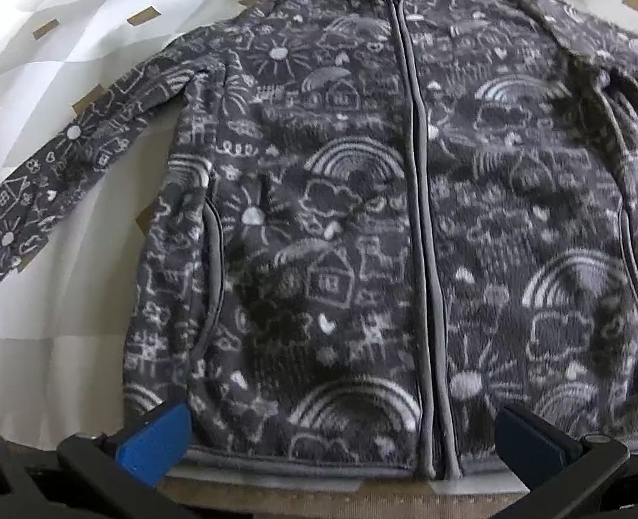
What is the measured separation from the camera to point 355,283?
0.883 ft

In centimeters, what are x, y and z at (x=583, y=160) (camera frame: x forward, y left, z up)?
(29.2, -18.6, 7.4)

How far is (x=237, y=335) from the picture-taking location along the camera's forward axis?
0.270 meters

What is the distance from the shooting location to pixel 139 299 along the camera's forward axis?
278 millimetres

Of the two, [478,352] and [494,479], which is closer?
[494,479]

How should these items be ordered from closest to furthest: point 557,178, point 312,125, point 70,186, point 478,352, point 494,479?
point 494,479, point 478,352, point 557,178, point 312,125, point 70,186

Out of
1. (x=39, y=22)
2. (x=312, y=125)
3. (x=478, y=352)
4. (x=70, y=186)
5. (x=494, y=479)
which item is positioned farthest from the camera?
(x=39, y=22)

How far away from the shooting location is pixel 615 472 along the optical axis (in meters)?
0.071

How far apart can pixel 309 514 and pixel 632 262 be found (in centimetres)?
24.7

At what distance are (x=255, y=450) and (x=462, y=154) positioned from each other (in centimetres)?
22.8

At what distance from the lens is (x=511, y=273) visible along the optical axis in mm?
264

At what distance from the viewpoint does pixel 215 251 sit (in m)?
0.298

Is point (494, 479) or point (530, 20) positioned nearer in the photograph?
point (494, 479)

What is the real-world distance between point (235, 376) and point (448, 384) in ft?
0.387

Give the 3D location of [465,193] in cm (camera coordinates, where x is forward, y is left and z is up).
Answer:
(29.9, -9.6, 4.4)

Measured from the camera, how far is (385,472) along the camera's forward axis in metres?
0.218

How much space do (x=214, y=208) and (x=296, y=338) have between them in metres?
0.113

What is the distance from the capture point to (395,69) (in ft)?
1.216

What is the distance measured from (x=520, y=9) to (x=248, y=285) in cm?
39.8

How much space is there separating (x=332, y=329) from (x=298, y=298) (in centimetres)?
2.6

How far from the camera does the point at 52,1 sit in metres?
0.631

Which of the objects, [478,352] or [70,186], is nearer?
[478,352]

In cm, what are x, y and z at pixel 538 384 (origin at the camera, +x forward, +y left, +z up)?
(22.8, -11.8, -6.6)
